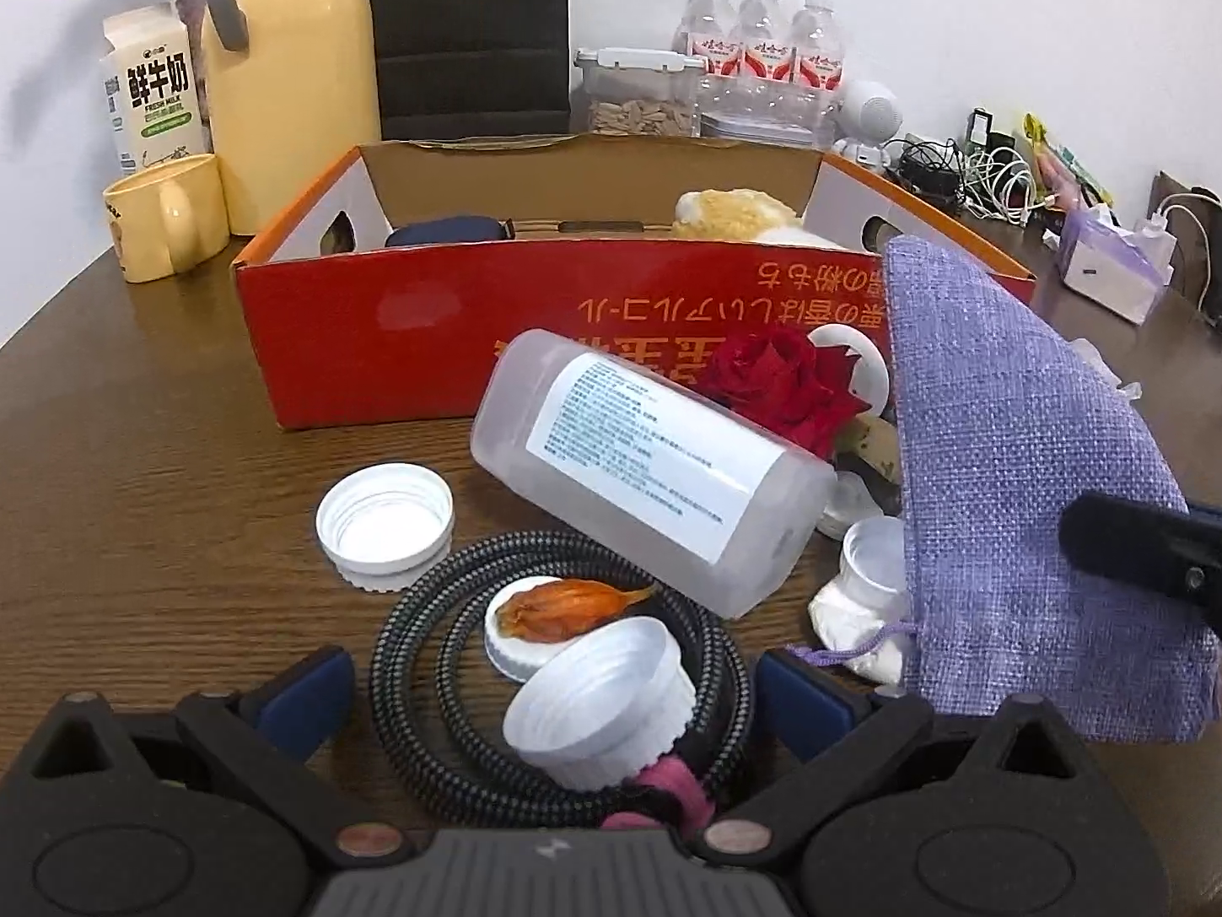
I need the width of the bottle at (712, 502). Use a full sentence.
The width of the bottle at (712, 502) is 4.0 cm.

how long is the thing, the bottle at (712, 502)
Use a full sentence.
Taking its longest dimension, the bottle at (712, 502) measures about 8.8 cm.

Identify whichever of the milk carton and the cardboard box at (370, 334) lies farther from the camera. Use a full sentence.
As for the milk carton and the cardboard box at (370, 334), the farther away is the milk carton.

